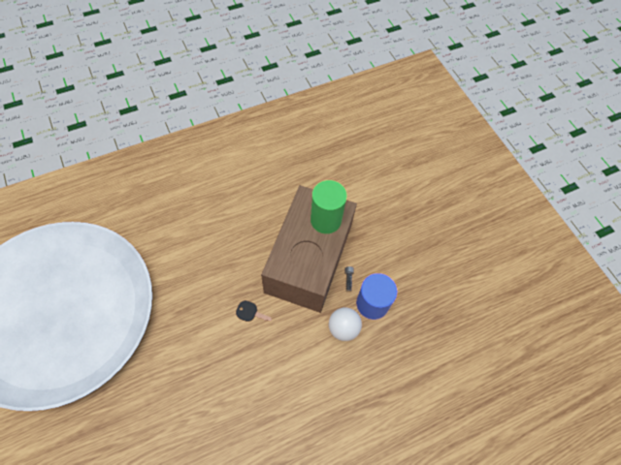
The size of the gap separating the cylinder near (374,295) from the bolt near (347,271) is 0.9 cm.
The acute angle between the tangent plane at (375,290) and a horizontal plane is 0 deg.
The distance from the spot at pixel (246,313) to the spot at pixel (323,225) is 14.8 cm.
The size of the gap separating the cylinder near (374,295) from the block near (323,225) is 3.7 cm.
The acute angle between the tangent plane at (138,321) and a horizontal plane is 35 deg.
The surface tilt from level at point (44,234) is 38 deg.
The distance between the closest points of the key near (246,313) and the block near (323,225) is 1.8 cm.
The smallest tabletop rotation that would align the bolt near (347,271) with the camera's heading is 1 deg.
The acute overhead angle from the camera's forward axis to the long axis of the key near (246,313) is 74 deg.
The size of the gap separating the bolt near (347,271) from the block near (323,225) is 1.0 cm.
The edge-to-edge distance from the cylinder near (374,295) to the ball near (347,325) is 1.0 cm.
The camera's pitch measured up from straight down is 27 deg.
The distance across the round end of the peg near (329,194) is 3.9 cm.
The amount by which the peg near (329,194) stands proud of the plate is 6.0 cm.
